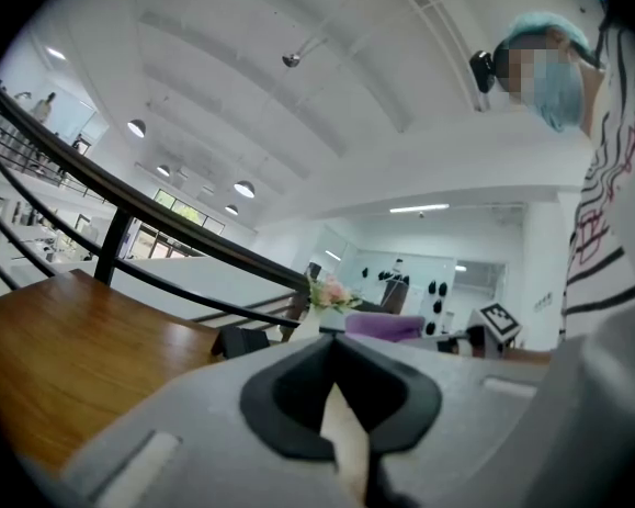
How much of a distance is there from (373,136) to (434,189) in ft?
7.420

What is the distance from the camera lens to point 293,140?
3.534m

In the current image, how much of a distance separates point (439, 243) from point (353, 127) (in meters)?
3.236

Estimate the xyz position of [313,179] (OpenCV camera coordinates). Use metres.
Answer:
(-0.123, -1.920, 4.041)

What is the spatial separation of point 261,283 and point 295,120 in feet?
11.261

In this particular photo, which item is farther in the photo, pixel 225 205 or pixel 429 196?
pixel 225 205

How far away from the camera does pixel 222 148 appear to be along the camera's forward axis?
153.17 inches

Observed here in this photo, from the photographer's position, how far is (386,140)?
2.585 metres

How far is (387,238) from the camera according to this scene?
4.366 metres

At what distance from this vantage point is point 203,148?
3.846m

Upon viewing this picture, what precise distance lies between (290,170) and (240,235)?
3.004 metres

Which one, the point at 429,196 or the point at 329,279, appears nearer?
the point at 329,279

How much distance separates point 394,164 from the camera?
2141mm

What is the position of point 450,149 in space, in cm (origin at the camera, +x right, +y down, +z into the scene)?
(165.8, -133.1, 152.3)

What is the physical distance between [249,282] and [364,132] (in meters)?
3.545

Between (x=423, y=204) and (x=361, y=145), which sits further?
(x=361, y=145)

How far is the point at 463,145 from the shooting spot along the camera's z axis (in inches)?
55.12

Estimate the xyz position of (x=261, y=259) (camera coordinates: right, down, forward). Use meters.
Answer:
(-0.244, 0.024, 0.704)

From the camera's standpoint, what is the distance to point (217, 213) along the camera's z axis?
5.320 m

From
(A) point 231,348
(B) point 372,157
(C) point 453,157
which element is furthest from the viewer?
(B) point 372,157

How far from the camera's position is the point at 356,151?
3.161 meters

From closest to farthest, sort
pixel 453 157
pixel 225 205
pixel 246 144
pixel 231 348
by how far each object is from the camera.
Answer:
pixel 231 348 → pixel 453 157 → pixel 246 144 → pixel 225 205

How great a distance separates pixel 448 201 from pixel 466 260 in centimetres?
234.8
